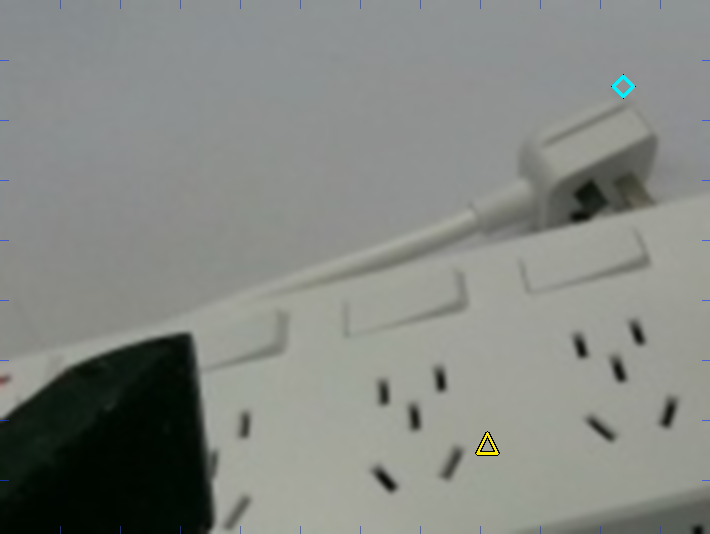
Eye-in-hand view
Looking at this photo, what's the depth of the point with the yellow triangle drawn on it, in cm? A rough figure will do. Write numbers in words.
Seventeen centimetres
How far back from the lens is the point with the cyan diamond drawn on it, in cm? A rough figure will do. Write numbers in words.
Thirty centimetres
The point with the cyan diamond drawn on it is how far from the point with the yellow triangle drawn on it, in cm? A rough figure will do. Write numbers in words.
Eighteen centimetres
